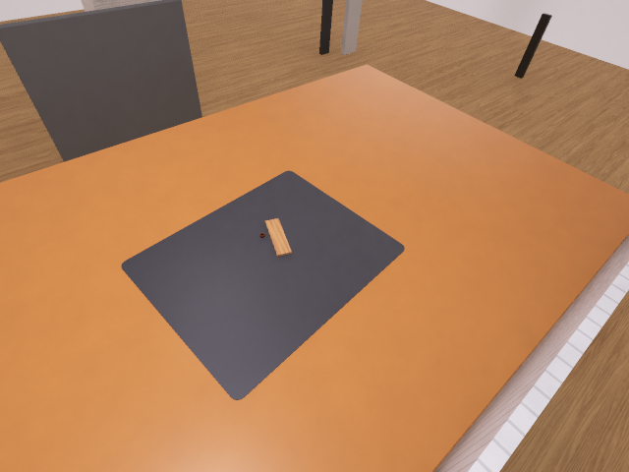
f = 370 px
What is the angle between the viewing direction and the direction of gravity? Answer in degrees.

43 degrees.

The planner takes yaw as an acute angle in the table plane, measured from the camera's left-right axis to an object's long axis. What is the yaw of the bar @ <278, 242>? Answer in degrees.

71 degrees.

